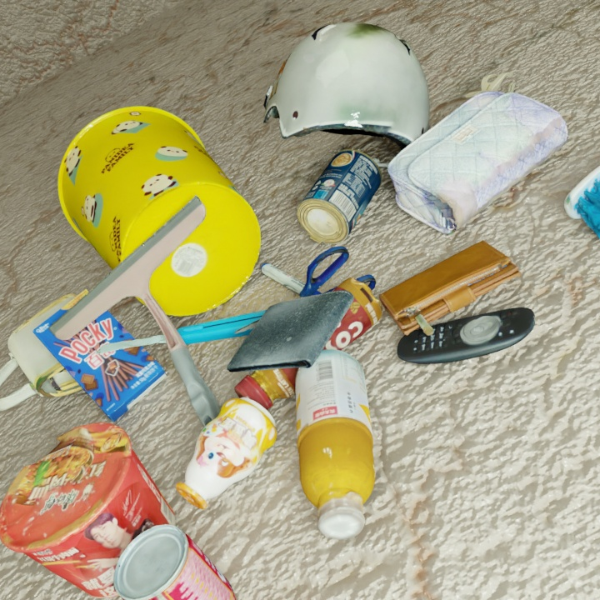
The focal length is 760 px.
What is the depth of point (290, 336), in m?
0.759
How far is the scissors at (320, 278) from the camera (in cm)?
84.9
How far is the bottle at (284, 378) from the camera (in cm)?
80.5
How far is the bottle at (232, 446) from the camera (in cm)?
73.3
